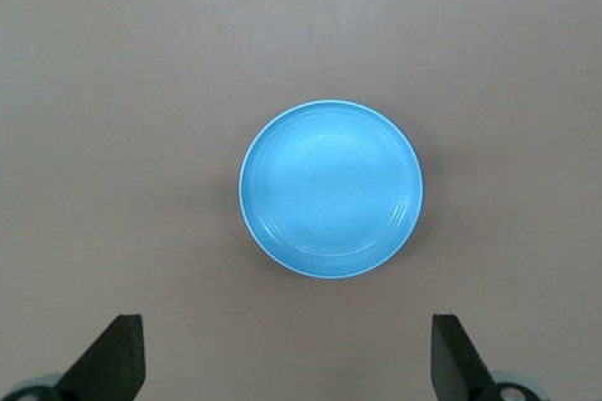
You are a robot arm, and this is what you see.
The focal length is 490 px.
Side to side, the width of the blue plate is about 20 cm.
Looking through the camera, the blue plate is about 54 cm away.
